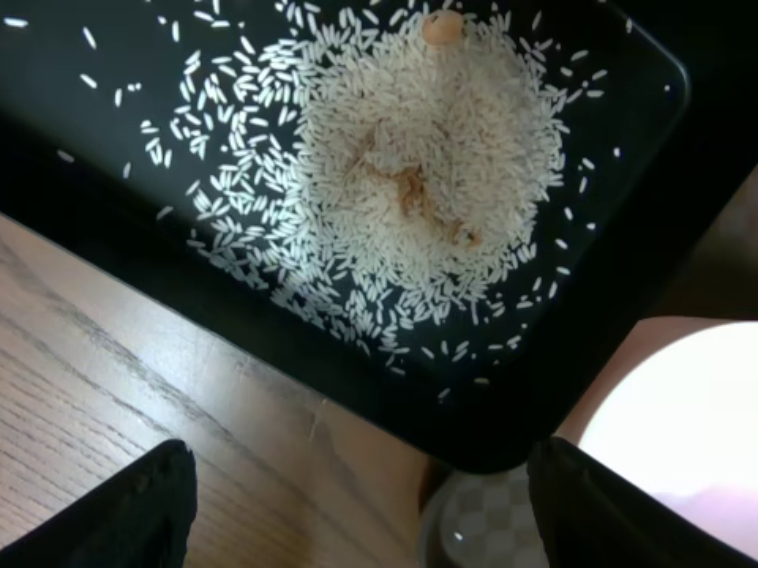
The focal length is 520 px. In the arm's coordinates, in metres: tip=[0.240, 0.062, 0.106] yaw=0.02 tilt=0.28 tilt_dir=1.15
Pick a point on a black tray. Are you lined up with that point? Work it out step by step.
Black tray: pixel (694, 131)
Where the gripper would land: (322, 309)
Error right in the picture ≈ 0.144 m
Error up in the picture ≈ 0.073 m
Picture right, in the arm's axes = (cos(yaw), sin(yaw)) = (cos(0.02), sin(0.02)) = (1.000, 0.020)
Picture up, in the arm's axes = (-sin(yaw), cos(yaw)) = (-0.020, 1.000)
Move = error right · picture right + error up · picture up = 0.144 · (1.000, 0.020) + 0.073 · (-0.020, 1.000) = (0.143, 0.076) m
Goal = tip + move = (0.240, 0.062) + (0.143, 0.076) = (0.383, 0.138) m
Length of the move = √(0.143² + 0.076²) = 0.162 m
Lined up (within 0.02 m)? 0.162 ≥ 0.02, so no
